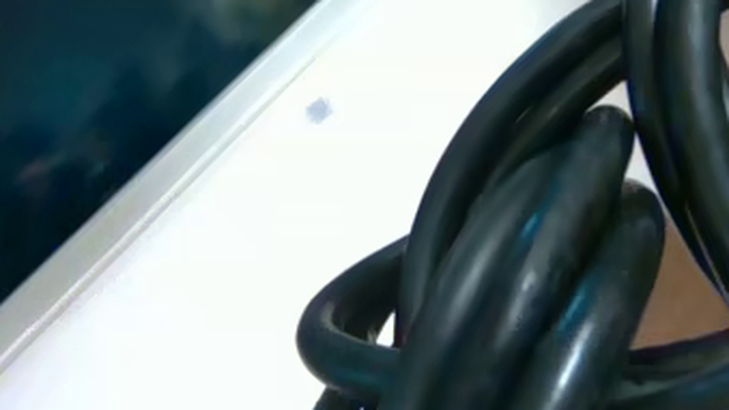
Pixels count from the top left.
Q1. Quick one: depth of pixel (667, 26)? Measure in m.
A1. 0.064 m

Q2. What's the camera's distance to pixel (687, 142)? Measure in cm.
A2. 6.4 cm

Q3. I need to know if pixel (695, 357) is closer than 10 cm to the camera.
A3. Yep

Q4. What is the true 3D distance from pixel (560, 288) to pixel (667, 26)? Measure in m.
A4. 0.027 m

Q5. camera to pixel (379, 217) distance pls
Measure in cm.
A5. 59.2 cm

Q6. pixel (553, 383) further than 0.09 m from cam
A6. Nope

